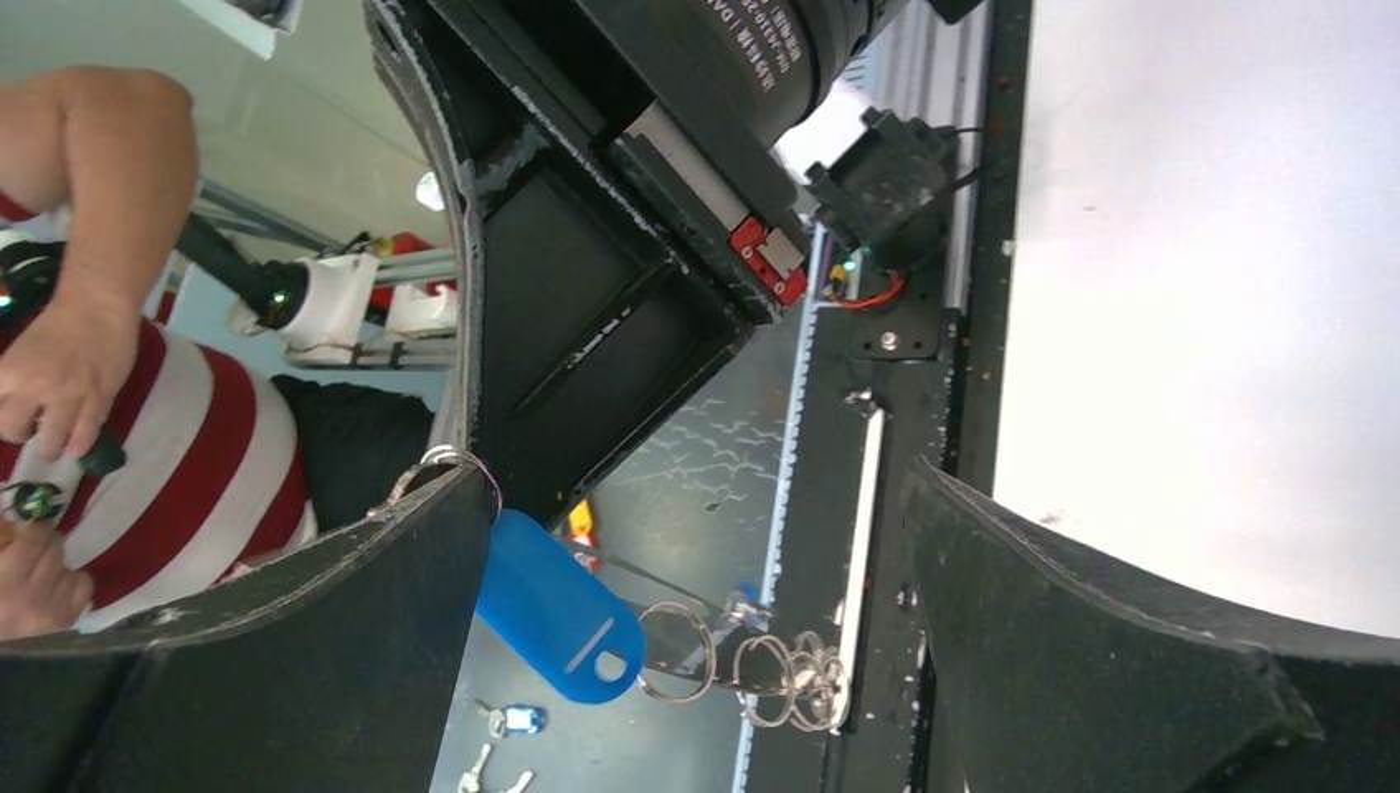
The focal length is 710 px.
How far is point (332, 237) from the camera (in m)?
1.910
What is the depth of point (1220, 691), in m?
0.058
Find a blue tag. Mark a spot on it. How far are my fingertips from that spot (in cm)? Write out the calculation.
Where the fingertips would meet: at (698, 477), depth ~ 14.9 cm
Blue tag: at (557, 615), depth ~ 14.7 cm
Forward = object depth - fingertip depth = 14.7 - 14.9 = -0.2 cm
Right of the fingertips ~ -2.9 cm
Down from the fingertips ~ 2.8 cm
Total distance = sqrt(forward**2 + right**2 + down**2) = sqrt((-0.2)**2 + (-2.9)**2 + 2.8**2) = 4.0 cm
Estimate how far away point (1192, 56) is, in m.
0.500
